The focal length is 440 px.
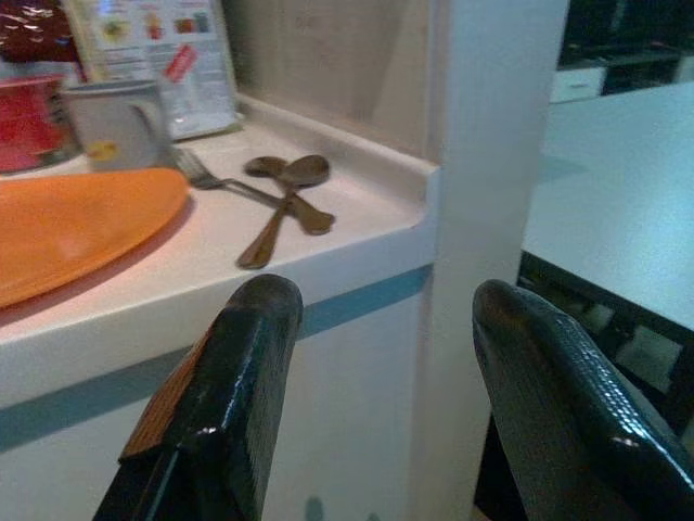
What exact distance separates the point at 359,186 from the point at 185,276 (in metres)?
0.158

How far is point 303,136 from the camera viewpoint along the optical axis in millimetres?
438

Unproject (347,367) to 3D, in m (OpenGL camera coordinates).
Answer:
(-0.003, -0.082, -0.336)

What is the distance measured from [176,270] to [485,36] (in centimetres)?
23.3

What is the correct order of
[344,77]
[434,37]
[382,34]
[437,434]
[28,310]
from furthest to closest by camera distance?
[437,434] → [344,77] → [382,34] → [434,37] → [28,310]

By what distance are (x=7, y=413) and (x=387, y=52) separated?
0.309 metres

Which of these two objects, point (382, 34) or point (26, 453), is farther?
point (382, 34)

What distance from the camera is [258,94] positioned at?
21.38 inches

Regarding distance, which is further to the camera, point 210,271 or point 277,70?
point 277,70

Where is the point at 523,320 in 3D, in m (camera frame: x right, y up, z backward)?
(0.030, -0.011, -0.077)

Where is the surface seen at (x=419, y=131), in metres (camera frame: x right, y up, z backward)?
(0.045, 0.087, -0.293)

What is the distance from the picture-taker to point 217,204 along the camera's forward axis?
0.339 m

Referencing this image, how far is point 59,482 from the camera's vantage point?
0.841 ft

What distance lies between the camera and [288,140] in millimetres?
468

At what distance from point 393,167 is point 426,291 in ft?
0.325

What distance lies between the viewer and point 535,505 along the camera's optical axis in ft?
0.241

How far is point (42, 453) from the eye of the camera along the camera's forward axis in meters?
0.243

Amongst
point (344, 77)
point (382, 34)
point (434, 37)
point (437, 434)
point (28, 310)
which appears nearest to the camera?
point (28, 310)

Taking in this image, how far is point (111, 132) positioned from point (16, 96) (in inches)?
4.84

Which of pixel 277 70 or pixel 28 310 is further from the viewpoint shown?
pixel 277 70

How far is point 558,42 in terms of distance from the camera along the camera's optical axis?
0.292 meters

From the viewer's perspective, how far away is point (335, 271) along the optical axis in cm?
28.2

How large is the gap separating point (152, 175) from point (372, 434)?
0.290m
